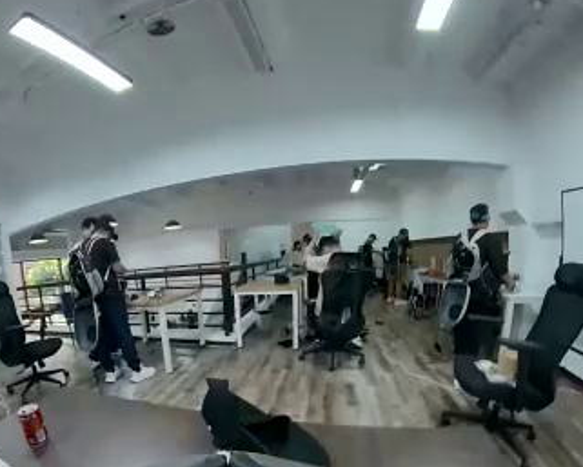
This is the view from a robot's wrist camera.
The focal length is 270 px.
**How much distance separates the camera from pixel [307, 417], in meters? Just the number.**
1.611

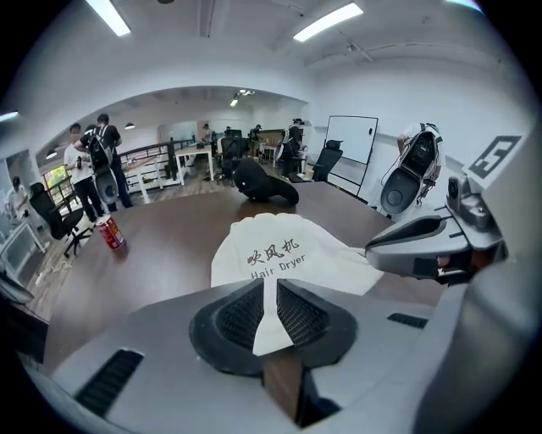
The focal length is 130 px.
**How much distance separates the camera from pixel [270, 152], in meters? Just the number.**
5.206

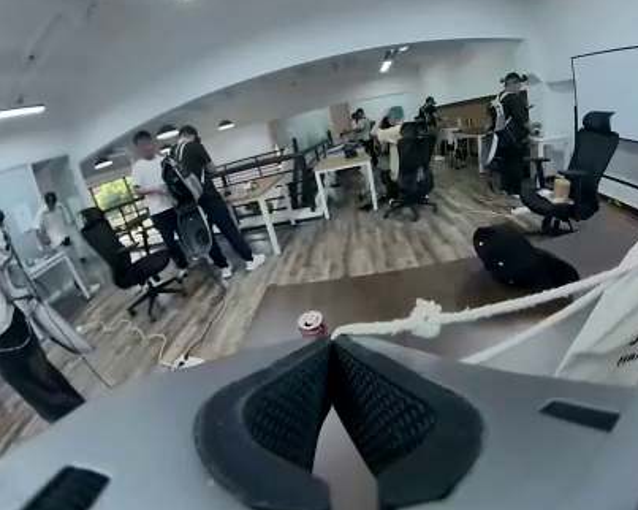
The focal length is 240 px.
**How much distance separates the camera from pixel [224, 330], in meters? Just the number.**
1.759

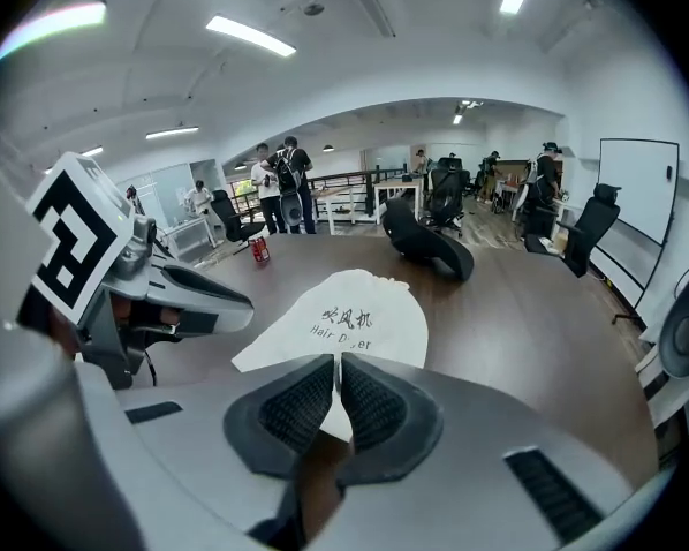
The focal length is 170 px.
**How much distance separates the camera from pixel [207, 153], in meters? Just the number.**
3.308

